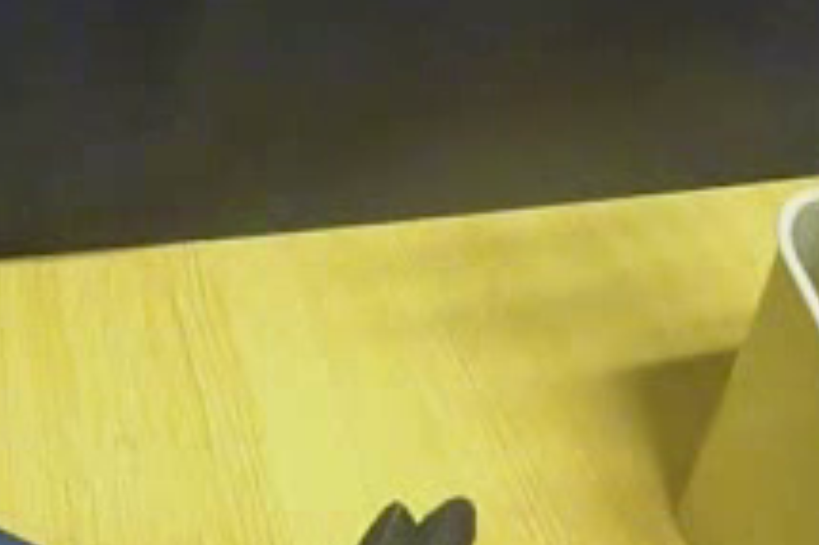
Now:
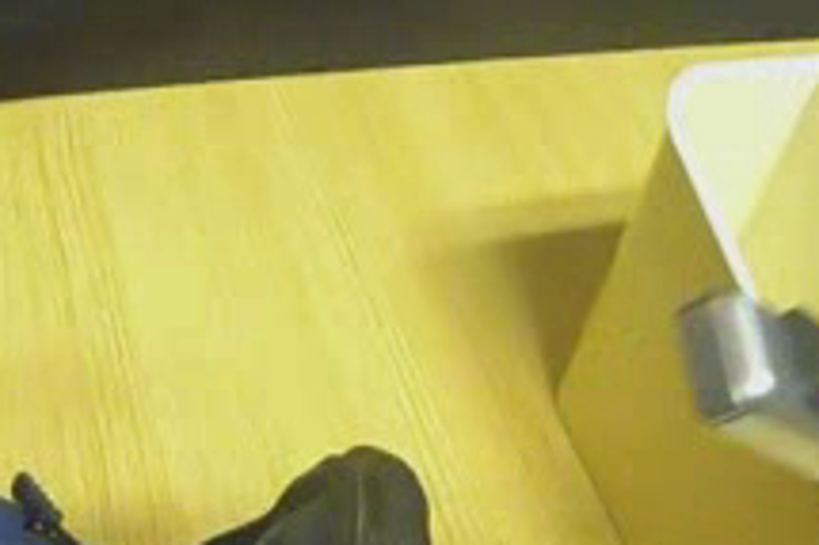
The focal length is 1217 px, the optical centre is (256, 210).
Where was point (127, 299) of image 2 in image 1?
[267, 427]
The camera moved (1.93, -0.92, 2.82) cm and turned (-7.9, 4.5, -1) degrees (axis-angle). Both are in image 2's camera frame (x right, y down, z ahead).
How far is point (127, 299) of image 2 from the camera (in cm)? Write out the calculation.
In image 1: (267, 427)
Lens distortion: too large to triangulate
Estimated depth ≈ 60.7 cm
